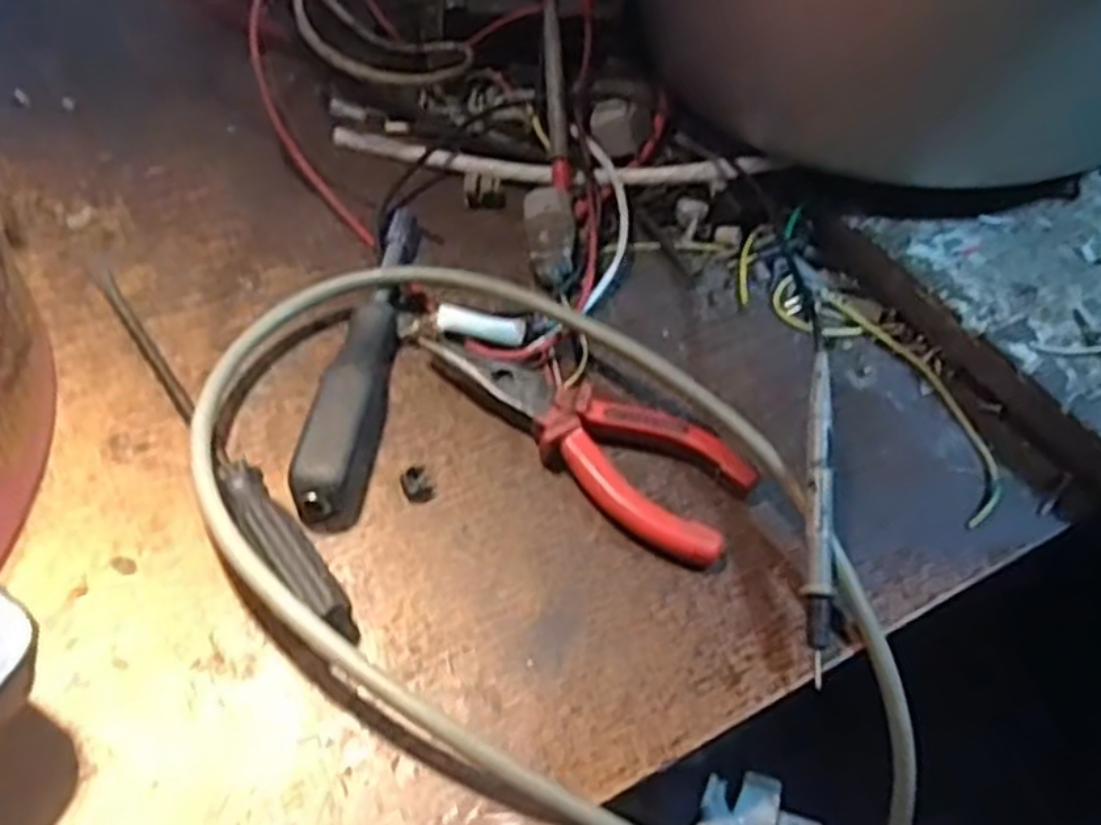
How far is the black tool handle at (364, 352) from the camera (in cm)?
39.8
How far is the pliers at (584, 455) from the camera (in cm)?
38.2
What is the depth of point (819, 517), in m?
0.34
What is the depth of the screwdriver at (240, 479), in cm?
36.5
